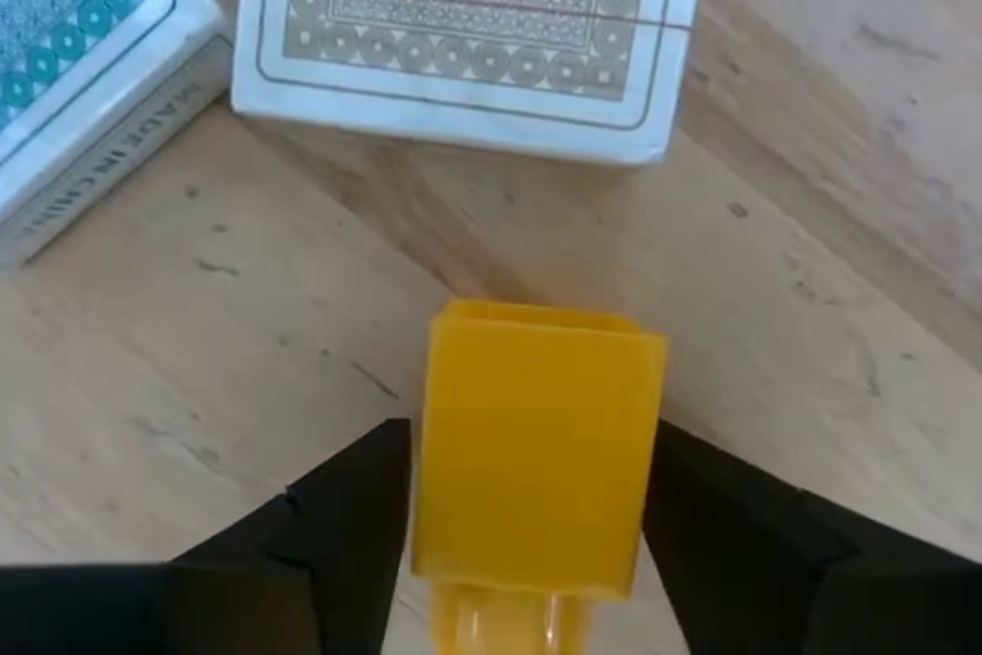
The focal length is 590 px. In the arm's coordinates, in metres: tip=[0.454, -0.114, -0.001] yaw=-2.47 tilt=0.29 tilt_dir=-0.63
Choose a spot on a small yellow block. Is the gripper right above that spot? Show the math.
Small yellow block: at (544, 374)
Going straight down, the gripper lands at: (516, 435)
Offset right in the image ≈ 0.003 m
Offset up in the image ≈ 0.015 m
Image right, in the arm's axes = (cos(yaw), sin(yaw)) = (cos(-2.47), sin(-2.47)) = (-0.783, -0.622)
Image up, in the arm's axes = (-sin(yaw), cos(yaw)) = (0.622, -0.783)
Move = offset right × image right + offset up × image up = 0.003 × (-0.783, -0.622) + 0.015 × (0.622, -0.783) = (0.007, -0.014) m
Goal = tip + move = (0.454, -0.114) + (0.007, -0.014) = (0.461, -0.128) m
Length of the move = √(0.007² + (-0.014)²) = 0.016 m
Lined up (within 0.02 m)? 0.016 < 0.02, so yes
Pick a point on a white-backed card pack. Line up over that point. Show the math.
White-backed card pack: at (536, 75)
Going straight down, the gripper lands at: (516, 435)
Offset right in the image ≈ 0.003 m
Offset up in the image ≈ 0.058 m
Image right, in the arm's axes = (cos(yaw), sin(yaw)) = (cos(-2.47), sin(-2.47)) = (-0.783, -0.622)
Image up, in the arm's axes = (-sin(yaw), cos(yaw)) = (0.622, -0.783)
Move = offset right × image right + offset up × image up = 0.003 × (-0.783, -0.622) + 0.058 × (0.622, -0.783) = (0.034, -0.047) m
Goal = tip + move = (0.454, -0.114) + (0.034, -0.047) = (0.488, -0.161) m
Length of the move = √(0.034² + (-0.047)²) = 0.058 m
Lined up before the move (within 0.02 m)? 0.058 ≥ 0.02, so no
